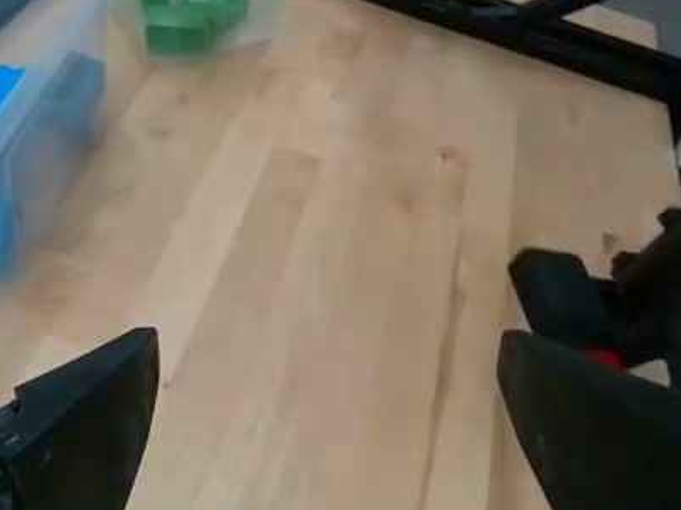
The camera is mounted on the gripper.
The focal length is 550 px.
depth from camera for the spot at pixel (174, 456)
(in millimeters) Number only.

355

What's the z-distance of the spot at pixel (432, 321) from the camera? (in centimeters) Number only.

46.9

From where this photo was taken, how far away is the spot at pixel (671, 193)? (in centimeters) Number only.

64.4

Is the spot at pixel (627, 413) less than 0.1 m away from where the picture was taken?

Yep

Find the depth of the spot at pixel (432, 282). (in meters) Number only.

0.492

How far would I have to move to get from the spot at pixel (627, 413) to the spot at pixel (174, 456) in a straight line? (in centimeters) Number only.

33.5

